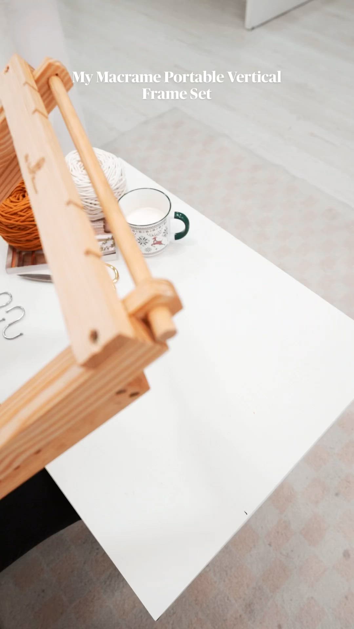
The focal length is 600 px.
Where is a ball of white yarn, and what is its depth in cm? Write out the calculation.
Pixel: (86, 185)
Edge pixels: (94, 220), (98, 148)
Apparent size = √((98 - 94)² + (220 - 148)²) = 72 px
Real size ≈ 11.8 cm
Distance = focal length · real size / apparent size = 600 · 11.8 / 72 = 98.3 cm
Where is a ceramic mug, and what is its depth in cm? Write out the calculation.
Pixel: (151, 219)
Edge pixels: (131, 190), (167, 244)
Apparent size = √((167 - 131)² + (244 - 190)²) = 65 px
Real size ≈ 10.7 cm
Distance = focal length · real size / apparent size = 600 · 10.7 / 65 = 98.8 cm
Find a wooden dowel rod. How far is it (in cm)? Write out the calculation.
Pixel: (111, 208)
Edge pixels: (53, 76), (168, 336)
Apparent size = √((168 - 53)² + (336 - 76)²) = 284 px
Real size ≈ 29.3 cm
Distance = focal length · real size / apparent size = 600 · 29.3 / 284 = 61.9 cm
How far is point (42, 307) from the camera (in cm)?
94.4
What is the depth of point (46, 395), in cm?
54.8
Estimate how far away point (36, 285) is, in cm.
97.0
